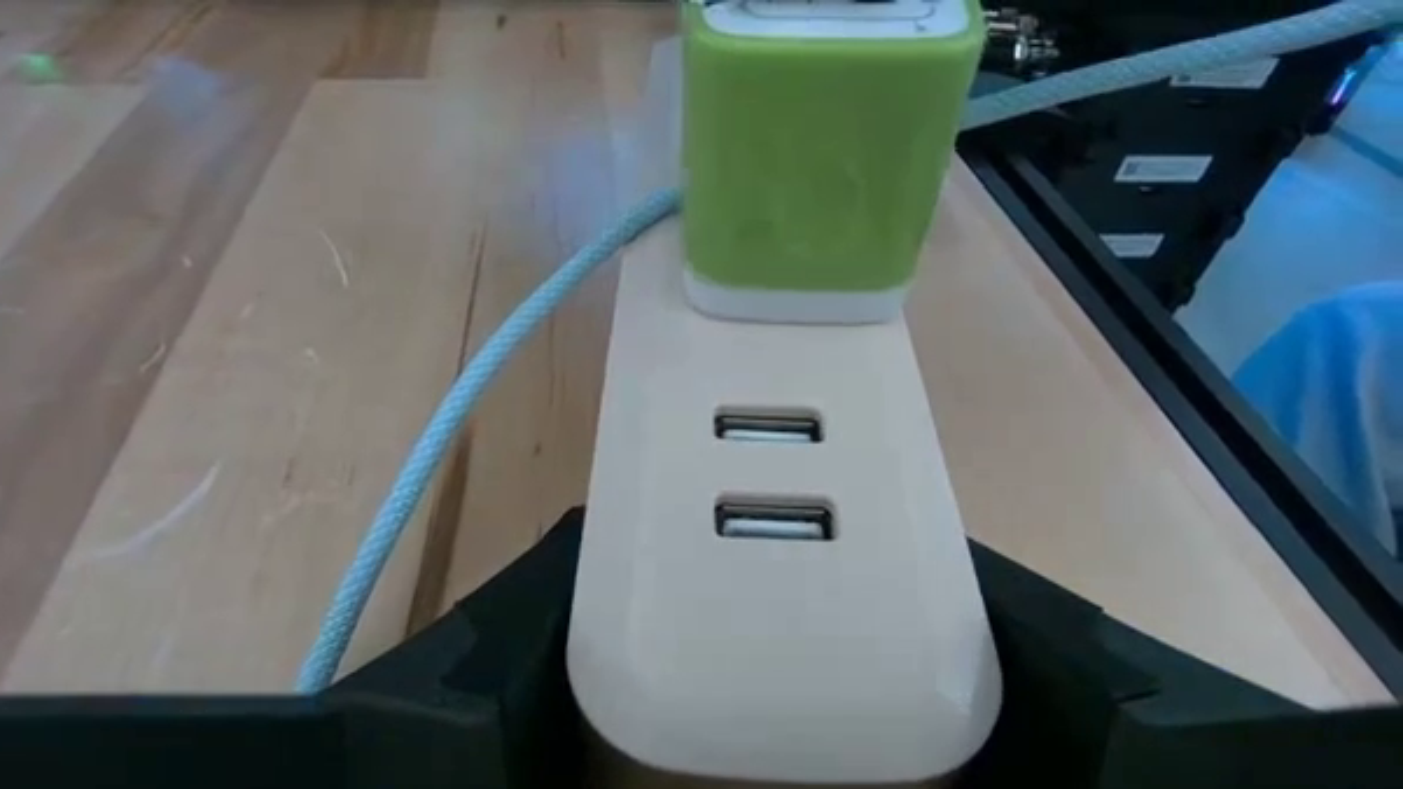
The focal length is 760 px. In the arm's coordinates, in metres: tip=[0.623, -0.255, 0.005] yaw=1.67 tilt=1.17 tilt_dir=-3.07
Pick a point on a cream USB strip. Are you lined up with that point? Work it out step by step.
Cream USB strip: at (778, 561)
Going straight down, the gripper lands at: (732, 560)
Gap right in the image ≈ 0.001 m
Gap up in the image ≈ -0.018 m
Image right, in the arm's axes = (cos(yaw), sin(yaw)) = (cos(1.67), sin(1.67)) = (-0.099, 0.995)
Image up, in the arm's axes = (-sin(yaw), cos(yaw)) = (-0.995, -0.099)
Move = gap right * image right + gap up * image up = 0.001 * (-0.099, 0.995) + (-0.018) * (-0.995, -0.099) = (0.018, 0.003) m
Goal = tip + move = (0.623, -0.255) + (0.018, 0.003) = (0.641, -0.252) m
Distance to move = sqrt(0.018^2 + 0.003^2) = 0.018 m
Lined up (within 0.02 m)? 0.018 < 0.02, so yes
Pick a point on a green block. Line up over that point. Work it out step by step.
Green block: at (827, 143)
Going straight down, the gripper lands at: (732, 560)
Gap right in the image ≈ 0.008 m
Gap up in the image ≈ 0.025 m
Image right, in the arm's axes = (cos(yaw), sin(yaw)) = (cos(1.67), sin(1.67)) = (-0.099, 0.995)
Image up, in the arm's axes = (-sin(yaw), cos(yaw)) = (-0.995, -0.099)
Move = gap right * image right + gap up * image up = 0.008 * (-0.099, 0.995) + 0.025 * (-0.995, -0.099) = (-0.026, 0.005) m
Goal = tip + move = (0.623, -0.255) + (-0.026, 0.005) = (0.597, -0.250) m
Distance to move = sqrt((-0.026)^2 + 0.005^2) = 0.026 m
Lined up before moving (within 0.02 m)? 0.026 >= 0.02, so no
